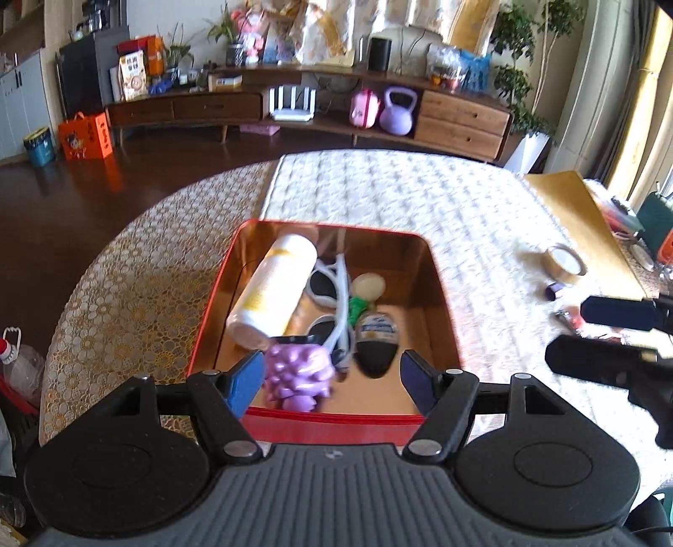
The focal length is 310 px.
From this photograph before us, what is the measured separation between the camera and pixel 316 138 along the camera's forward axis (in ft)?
5.801

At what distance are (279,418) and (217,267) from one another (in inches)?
8.40

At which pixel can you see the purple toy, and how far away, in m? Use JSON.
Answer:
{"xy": [297, 373], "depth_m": 0.194}

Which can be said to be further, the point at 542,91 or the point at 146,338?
the point at 542,91

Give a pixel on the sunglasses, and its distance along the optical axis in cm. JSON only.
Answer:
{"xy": [337, 303], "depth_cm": 26.9}

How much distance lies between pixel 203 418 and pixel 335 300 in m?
0.221

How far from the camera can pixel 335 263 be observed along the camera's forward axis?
318 mm

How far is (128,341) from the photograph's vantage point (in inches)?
10.01

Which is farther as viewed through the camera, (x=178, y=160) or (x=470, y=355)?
(x=178, y=160)

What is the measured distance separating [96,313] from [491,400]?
1.170 feet

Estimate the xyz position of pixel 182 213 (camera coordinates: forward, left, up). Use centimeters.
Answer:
(39.9, 21.0, 9.4)

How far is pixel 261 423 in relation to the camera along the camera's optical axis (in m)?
0.177

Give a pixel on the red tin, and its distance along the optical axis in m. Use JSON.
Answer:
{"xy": [328, 421], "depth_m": 0.170}

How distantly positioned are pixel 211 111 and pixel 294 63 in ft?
1.792

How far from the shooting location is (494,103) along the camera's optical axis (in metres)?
1.378

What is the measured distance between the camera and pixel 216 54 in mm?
1496

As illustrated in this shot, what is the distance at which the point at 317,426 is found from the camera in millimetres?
174

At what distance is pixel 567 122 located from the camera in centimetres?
127.4

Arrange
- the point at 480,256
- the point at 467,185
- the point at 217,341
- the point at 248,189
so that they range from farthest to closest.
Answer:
1. the point at 467,185
2. the point at 248,189
3. the point at 480,256
4. the point at 217,341

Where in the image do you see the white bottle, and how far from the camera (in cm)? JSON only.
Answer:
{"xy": [274, 295], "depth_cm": 24.3}

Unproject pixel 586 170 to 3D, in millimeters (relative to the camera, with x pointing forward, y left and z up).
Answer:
(1309, -1481, 647)
